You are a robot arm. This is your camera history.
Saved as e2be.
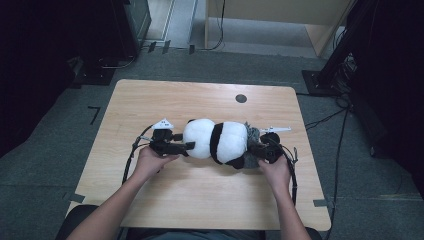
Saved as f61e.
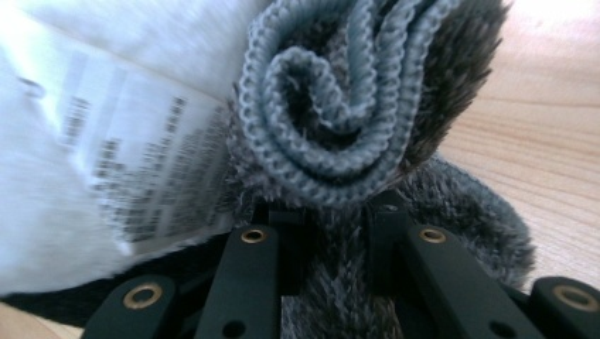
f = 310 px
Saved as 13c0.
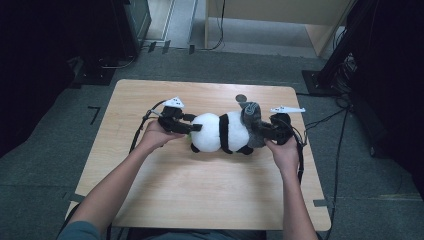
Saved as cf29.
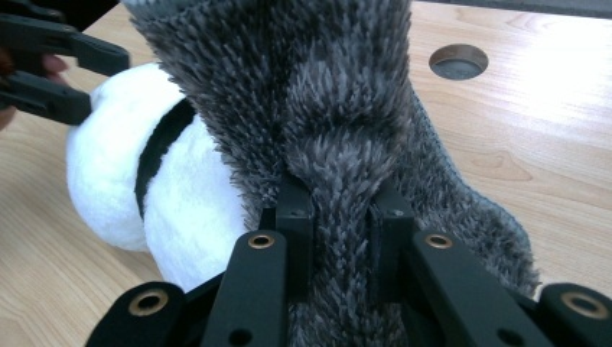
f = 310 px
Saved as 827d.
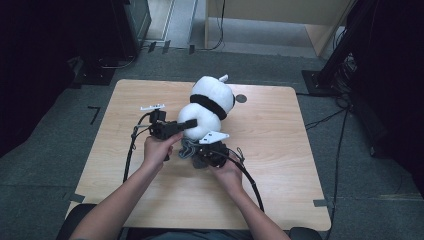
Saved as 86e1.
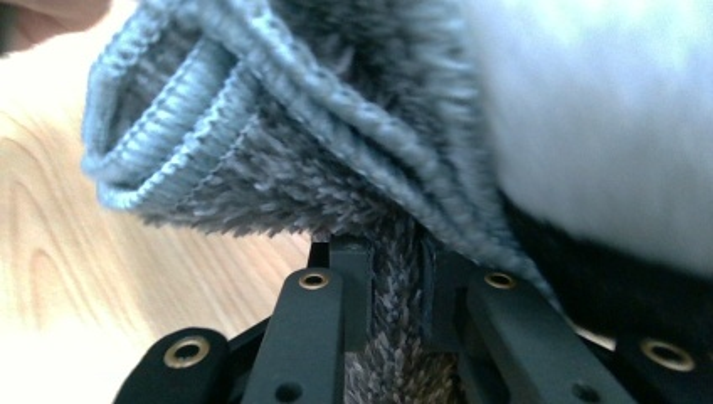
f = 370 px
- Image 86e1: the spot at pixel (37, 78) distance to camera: 0.23 meters
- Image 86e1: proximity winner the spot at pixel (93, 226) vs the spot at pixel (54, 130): the spot at pixel (93, 226)
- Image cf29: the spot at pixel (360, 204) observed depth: 0.08 meters
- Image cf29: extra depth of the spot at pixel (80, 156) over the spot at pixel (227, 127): 0.09 meters
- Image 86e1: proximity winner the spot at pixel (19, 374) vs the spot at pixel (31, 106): the spot at pixel (19, 374)
